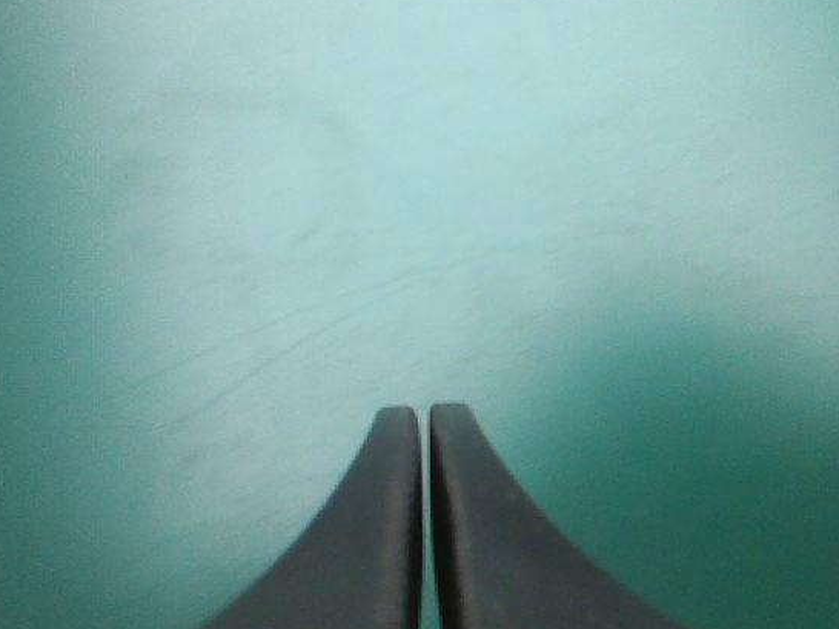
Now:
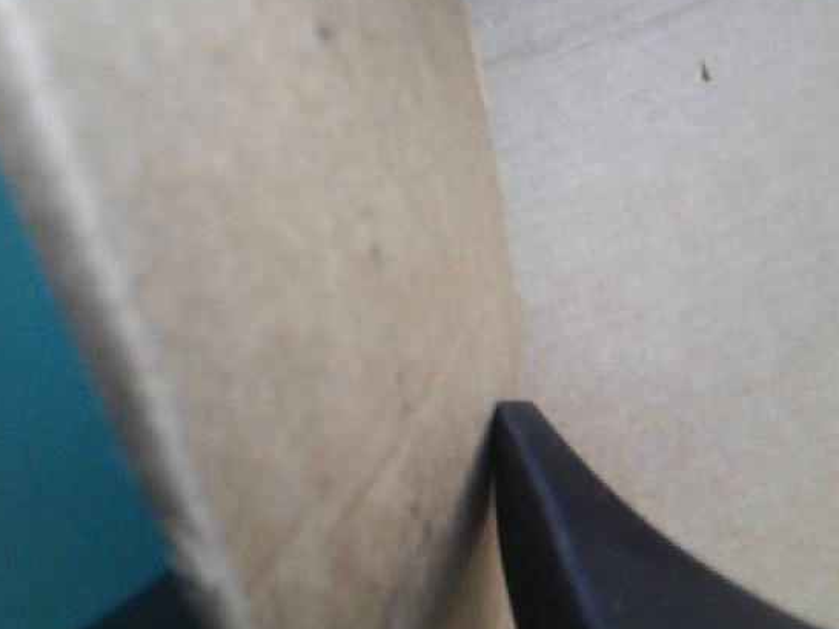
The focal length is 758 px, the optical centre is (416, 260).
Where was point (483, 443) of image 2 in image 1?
moved
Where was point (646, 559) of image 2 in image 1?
on the gripper
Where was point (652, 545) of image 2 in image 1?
on the gripper
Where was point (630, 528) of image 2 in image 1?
on the gripper
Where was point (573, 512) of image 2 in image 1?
on the gripper
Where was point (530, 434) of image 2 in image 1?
on the gripper
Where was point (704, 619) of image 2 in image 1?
on the gripper
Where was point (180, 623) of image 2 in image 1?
on the gripper
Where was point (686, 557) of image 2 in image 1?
on the gripper
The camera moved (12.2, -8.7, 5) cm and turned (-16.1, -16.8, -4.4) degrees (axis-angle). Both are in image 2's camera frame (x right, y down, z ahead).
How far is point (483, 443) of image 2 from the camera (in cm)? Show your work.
Same point in image 1: it moved, so can't triangulate
Depth by eye ~ 12.6 cm
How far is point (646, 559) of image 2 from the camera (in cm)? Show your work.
Same point in image 1: it moves with the camera, so can't triangulate
Depth by eye ~ 7.5 cm
